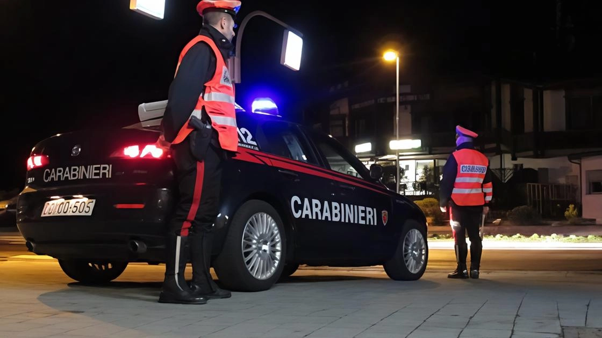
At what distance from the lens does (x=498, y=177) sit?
4300cm

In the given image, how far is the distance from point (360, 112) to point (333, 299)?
145ft

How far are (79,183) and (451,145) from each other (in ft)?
132

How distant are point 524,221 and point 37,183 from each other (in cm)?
2478

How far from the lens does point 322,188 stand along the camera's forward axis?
742cm

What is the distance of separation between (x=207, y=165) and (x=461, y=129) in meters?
4.72

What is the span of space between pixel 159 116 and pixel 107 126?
50 centimetres

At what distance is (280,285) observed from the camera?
7.41m

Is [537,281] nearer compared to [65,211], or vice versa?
[65,211]

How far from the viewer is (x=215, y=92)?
18.5 feet

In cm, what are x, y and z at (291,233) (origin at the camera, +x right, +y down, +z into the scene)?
(-8, 57, 689)

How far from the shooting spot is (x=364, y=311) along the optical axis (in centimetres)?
533

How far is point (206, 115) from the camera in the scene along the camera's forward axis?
5.60m

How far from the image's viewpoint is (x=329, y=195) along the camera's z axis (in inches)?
295

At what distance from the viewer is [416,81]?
1812 inches

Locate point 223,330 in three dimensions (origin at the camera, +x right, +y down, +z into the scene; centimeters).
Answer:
(-44, 92, 441)

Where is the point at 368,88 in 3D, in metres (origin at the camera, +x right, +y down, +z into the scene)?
(4.24, -5.01, 48.44)

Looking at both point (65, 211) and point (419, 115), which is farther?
point (419, 115)

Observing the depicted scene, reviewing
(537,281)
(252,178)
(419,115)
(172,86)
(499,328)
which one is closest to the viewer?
(499,328)

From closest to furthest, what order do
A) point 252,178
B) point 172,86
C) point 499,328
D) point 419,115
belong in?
point 499,328 → point 172,86 → point 252,178 → point 419,115

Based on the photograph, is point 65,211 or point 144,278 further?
point 144,278

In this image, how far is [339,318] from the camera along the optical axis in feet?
16.4

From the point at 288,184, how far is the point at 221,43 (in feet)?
5.49
